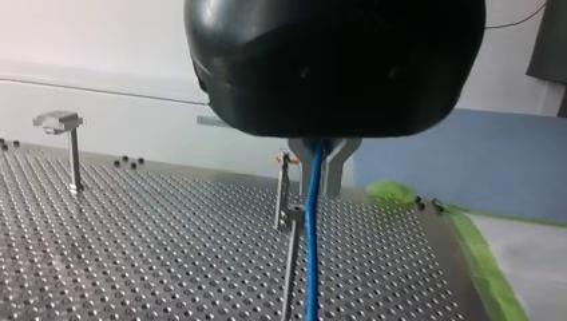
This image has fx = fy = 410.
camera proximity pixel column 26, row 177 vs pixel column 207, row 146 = pixel column 26, row 177
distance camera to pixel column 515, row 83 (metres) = 1.25
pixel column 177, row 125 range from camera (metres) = 1.20
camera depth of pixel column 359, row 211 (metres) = 0.63
